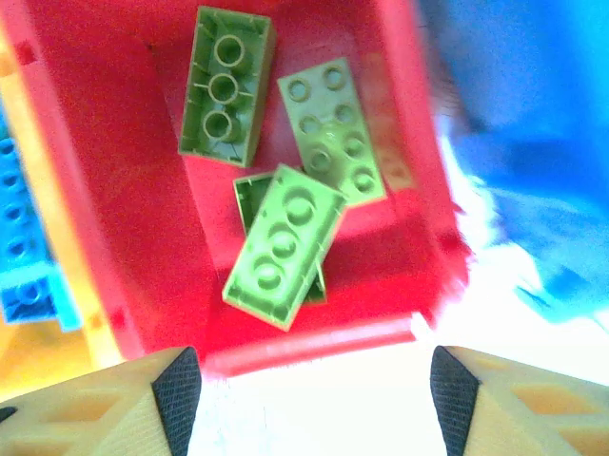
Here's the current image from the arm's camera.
Q1. In a top-to-bottom list of what's in the photo, would the blue lego seen at (34,294) be placed ahead of the square green lego seen at (320,94)?
A1. No.

Q2. A hand sweeping in sideways from the left side of the frame would come level with which one first, the square green lego seen at (320,94) or the blue lego seen at (34,294)?
A2. The blue lego.

Q3. If the blue lego seen at (34,294) is dragged toward the square green lego seen at (320,94), which side of the blue lego seen at (34,294) leads, right or left?
A3. Right.

Q4. A horizontal line sweeps up the photo from the bottom edge. Which of the square green lego seen at (320,94) or the blue lego seen at (34,294) does it touch first?
A4. The blue lego.

